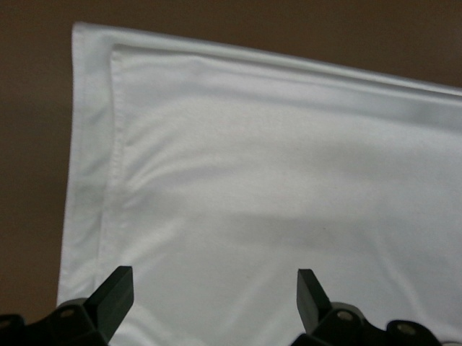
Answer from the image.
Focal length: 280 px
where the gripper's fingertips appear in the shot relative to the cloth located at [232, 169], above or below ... below
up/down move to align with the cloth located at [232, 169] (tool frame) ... 0.058 m up
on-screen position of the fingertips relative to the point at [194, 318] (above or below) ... above
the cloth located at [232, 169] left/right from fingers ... 0.009 m to the right
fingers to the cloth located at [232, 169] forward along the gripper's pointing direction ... 0.142 m
